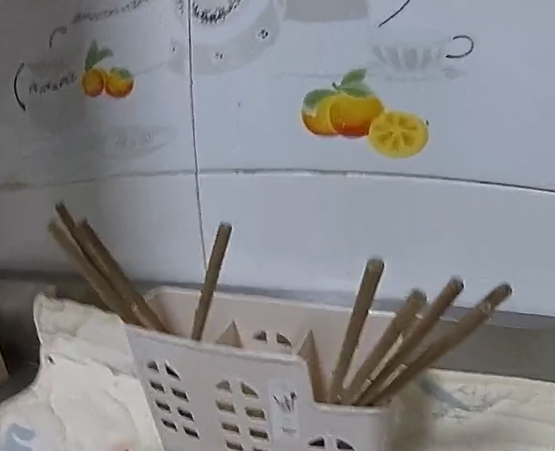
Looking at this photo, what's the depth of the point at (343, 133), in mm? I'd say 372 millimetres.
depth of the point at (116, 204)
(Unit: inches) Estimated at 18.3 inches.
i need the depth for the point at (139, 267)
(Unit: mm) Somewhere near 480 millimetres.
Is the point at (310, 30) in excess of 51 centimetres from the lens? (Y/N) N
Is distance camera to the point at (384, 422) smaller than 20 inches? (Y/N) Y
